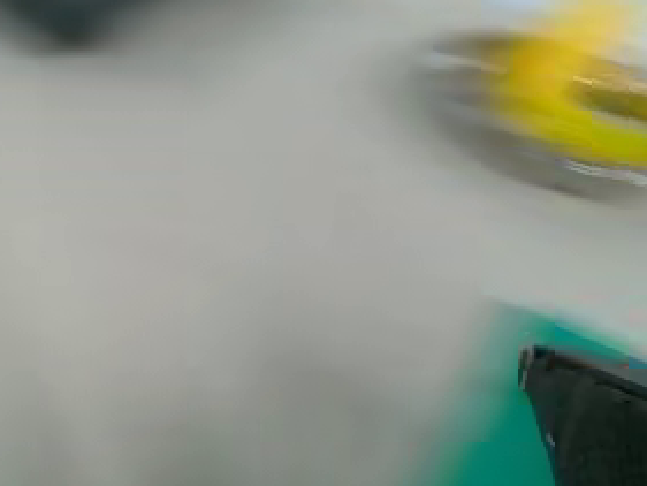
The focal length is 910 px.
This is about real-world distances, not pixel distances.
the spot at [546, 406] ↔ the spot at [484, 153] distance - 358 mm.
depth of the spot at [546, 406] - 103 mm.
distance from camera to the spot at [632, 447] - 85 mm.
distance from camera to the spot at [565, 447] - 98 mm.
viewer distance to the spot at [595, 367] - 94 mm.
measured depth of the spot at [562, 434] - 99 mm.
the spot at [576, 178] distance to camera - 449 mm.
